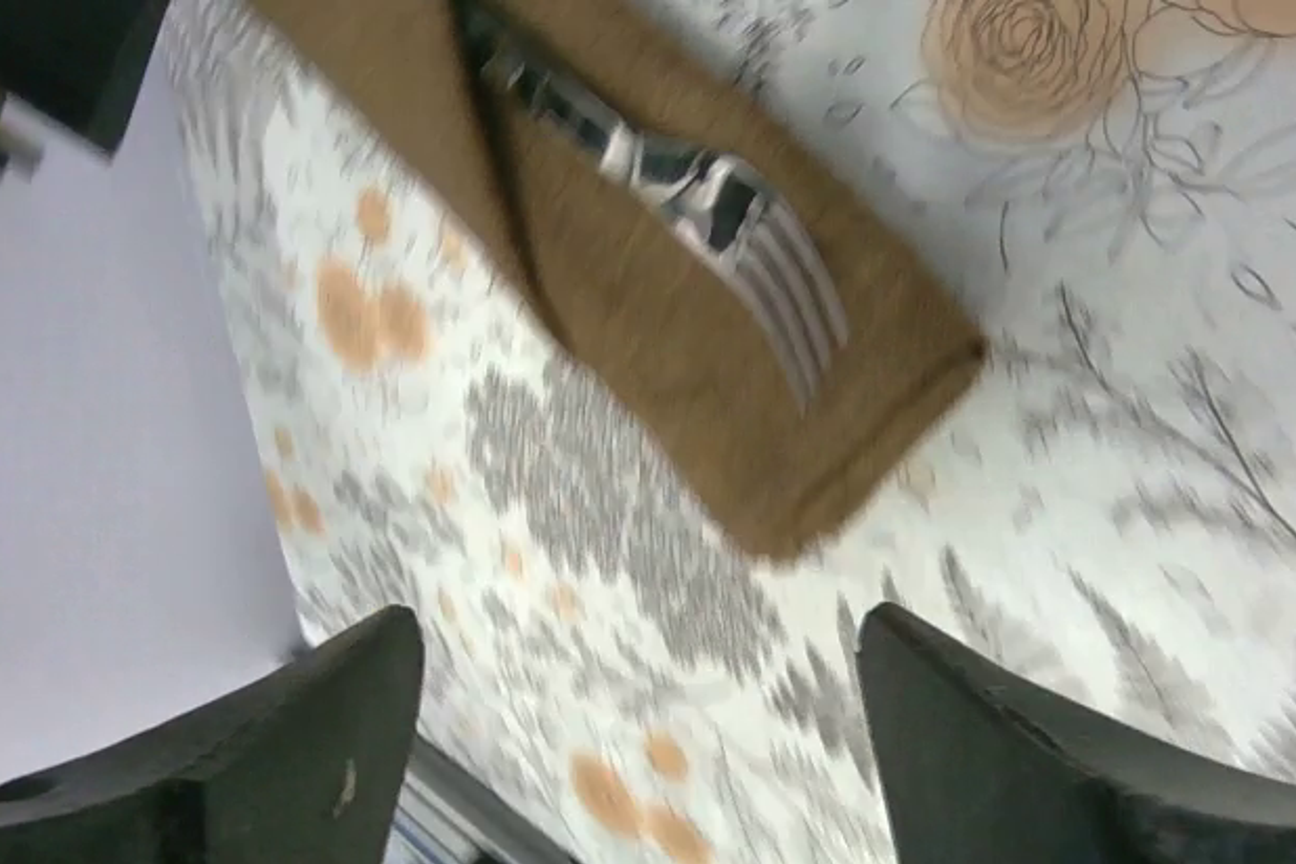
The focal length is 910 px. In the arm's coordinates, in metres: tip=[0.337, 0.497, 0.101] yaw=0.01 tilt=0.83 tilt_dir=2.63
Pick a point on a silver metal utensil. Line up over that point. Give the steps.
Silver metal utensil: pixel (732, 210)
Spot straight below the gripper: (864, 486)
Offset right in the picture ≈ -0.037 m
Offset up in the picture ≈ 0.053 m
Picture right, in the arm's axes = (cos(yaw), sin(yaw)) = (cos(0.01), sin(0.01)) = (1.000, 0.010)
Picture up, in the arm's axes = (-sin(yaw), cos(yaw)) = (-0.010, 1.000)
Move = offset right × picture right + offset up × picture up = -0.037 × (1.000, 0.010) + 0.053 × (-0.010, 1.000) = (-0.038, 0.053) m
Target = tip + move = (0.337, 0.497) + (-0.038, 0.053) = (0.299, 0.550) m
Distance to move = √((-0.038)² + 0.053²) = 0.065 m
Lined up before the move (within 0.02 m)? 0.065 ≥ 0.02, so no
